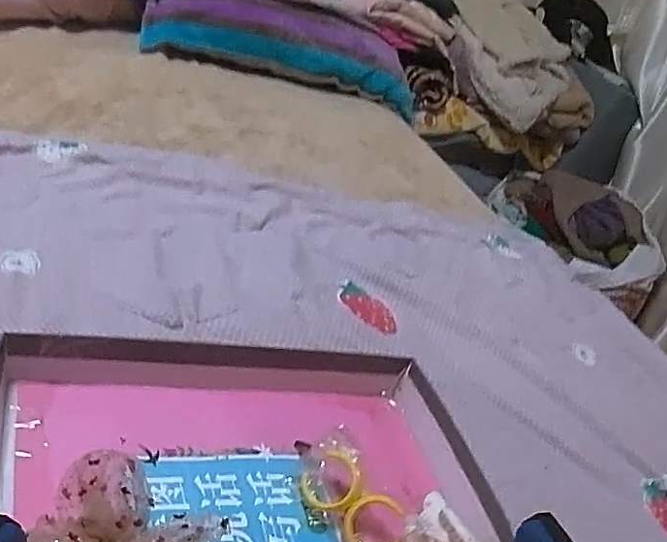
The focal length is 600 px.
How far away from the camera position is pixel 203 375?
393 millimetres

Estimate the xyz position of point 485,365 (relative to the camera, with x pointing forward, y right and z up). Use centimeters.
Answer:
(54.7, 14.4, -8.5)

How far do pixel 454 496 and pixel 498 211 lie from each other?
1422 mm

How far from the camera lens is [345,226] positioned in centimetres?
69.2

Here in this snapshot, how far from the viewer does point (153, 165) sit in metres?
0.64

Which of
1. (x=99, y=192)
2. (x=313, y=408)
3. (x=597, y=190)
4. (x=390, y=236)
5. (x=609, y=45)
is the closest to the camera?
(x=313, y=408)

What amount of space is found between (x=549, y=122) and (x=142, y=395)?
176.2 cm

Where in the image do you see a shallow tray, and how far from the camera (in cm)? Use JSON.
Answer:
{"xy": [204, 351], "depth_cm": 38.8}

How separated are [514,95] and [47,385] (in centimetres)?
169.4

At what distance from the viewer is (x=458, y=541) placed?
329 mm

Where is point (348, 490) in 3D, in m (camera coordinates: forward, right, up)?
(0.349, 0.011, -0.133)

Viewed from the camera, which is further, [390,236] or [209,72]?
[209,72]

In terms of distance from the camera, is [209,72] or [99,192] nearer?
[99,192]

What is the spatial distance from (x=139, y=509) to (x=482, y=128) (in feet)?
5.67

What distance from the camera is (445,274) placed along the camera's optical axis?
2.235ft

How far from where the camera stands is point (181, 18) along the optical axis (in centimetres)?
109.3

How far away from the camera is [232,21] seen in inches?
44.21

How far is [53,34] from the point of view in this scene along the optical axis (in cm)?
105.0
